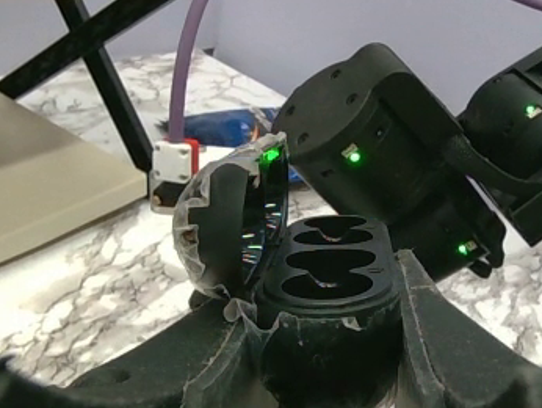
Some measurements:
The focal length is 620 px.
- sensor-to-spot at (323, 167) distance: 262 mm
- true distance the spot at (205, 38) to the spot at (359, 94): 834 mm
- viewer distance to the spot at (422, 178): 275 mm
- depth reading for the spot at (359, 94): 255 mm
